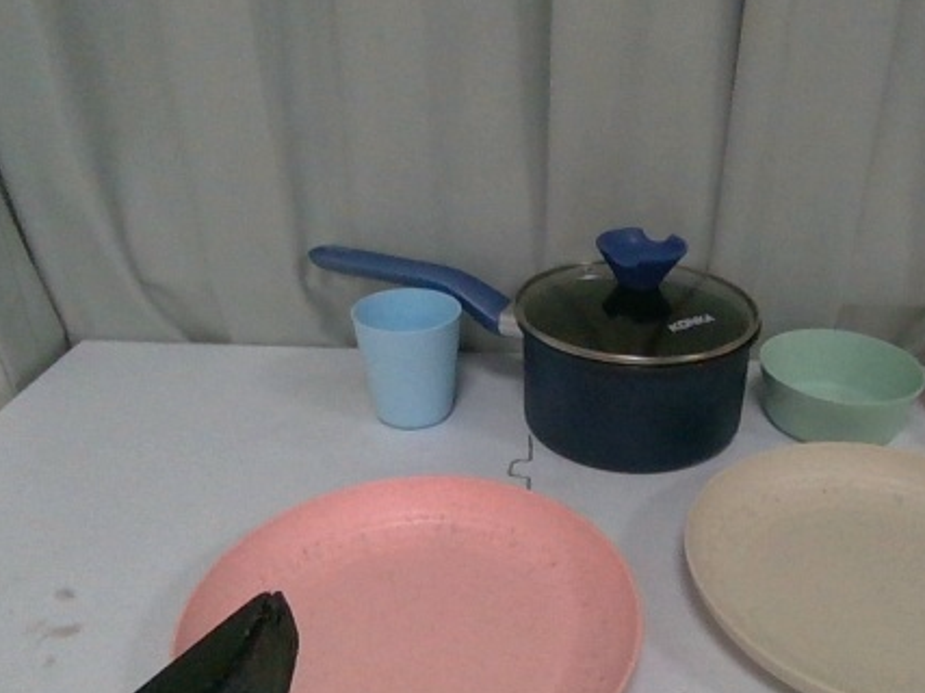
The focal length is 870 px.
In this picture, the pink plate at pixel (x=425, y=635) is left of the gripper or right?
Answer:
Left
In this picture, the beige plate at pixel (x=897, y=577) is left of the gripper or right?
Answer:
Right
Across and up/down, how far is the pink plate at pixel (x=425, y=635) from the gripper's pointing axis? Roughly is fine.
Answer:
Left: 7 centimeters; down: 25 centimeters
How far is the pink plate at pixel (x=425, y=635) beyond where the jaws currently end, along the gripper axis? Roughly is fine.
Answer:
Approx. 25 centimeters
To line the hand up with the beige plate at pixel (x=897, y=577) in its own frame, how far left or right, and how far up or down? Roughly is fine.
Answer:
Right: 19 centimeters; down: 25 centimeters
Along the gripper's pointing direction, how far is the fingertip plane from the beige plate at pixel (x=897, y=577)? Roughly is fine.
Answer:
Approx. 30 centimeters
